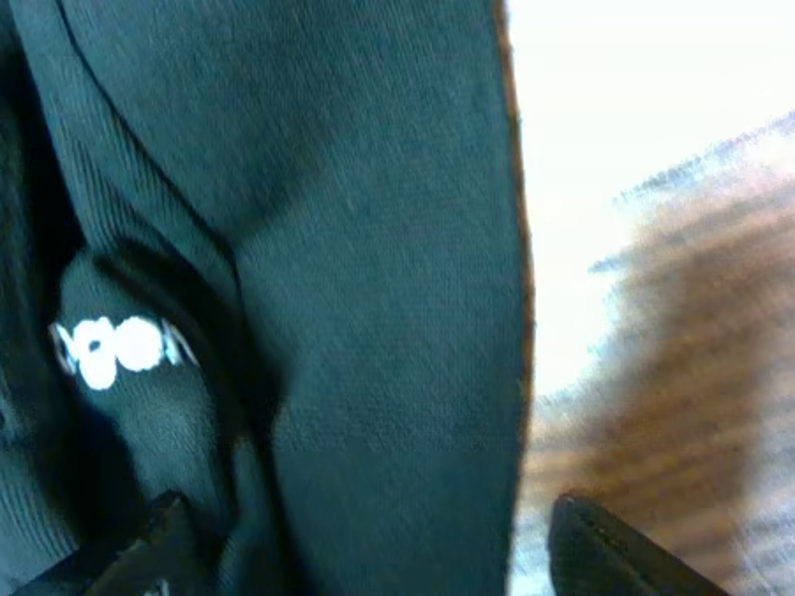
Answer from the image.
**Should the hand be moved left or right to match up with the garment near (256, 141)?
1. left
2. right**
1

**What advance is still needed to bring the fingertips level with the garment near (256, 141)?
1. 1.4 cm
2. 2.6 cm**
2

